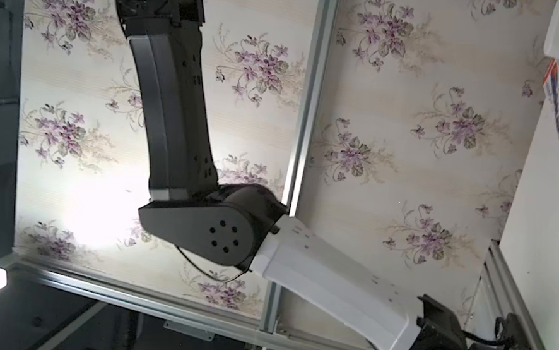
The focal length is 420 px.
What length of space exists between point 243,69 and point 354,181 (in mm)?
277

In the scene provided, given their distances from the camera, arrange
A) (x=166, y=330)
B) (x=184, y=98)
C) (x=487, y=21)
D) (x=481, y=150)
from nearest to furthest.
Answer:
(x=184, y=98) < (x=487, y=21) < (x=481, y=150) < (x=166, y=330)

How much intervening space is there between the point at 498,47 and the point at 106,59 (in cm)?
70.9

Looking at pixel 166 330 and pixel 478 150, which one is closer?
pixel 478 150

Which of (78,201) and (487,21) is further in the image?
(78,201)

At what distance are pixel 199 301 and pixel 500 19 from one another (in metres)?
0.761

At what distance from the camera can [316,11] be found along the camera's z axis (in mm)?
738

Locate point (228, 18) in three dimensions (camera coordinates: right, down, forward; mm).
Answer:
(-81, -261, 793)

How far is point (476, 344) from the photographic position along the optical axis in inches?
18.33

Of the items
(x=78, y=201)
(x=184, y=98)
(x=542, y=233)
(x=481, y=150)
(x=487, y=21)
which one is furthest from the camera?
(x=78, y=201)

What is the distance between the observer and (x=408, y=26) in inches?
27.32

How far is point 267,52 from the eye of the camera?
783 mm

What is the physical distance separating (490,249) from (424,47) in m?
0.360

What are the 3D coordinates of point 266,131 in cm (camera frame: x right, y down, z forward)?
(-1.5, -7.7, 81.3)

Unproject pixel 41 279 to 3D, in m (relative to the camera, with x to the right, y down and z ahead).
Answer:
(-0.458, 0.195, 0.999)

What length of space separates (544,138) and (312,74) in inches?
15.35

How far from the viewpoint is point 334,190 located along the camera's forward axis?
2.626 ft

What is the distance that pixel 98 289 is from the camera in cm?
96.5

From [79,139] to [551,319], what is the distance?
0.867 m

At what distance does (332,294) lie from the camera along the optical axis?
46.2cm

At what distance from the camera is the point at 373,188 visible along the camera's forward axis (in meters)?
0.775

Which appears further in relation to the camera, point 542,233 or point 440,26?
point 440,26

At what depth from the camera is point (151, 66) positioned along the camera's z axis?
46.1 centimetres
